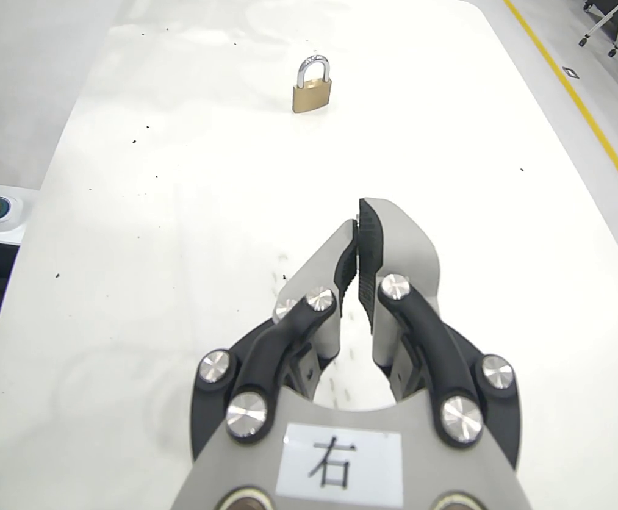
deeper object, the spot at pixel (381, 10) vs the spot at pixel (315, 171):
spot at pixel (381, 10)
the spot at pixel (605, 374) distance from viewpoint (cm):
23.6
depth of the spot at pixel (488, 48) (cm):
41.3
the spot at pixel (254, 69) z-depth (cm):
33.8
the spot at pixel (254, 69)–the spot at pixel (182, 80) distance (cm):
8.4
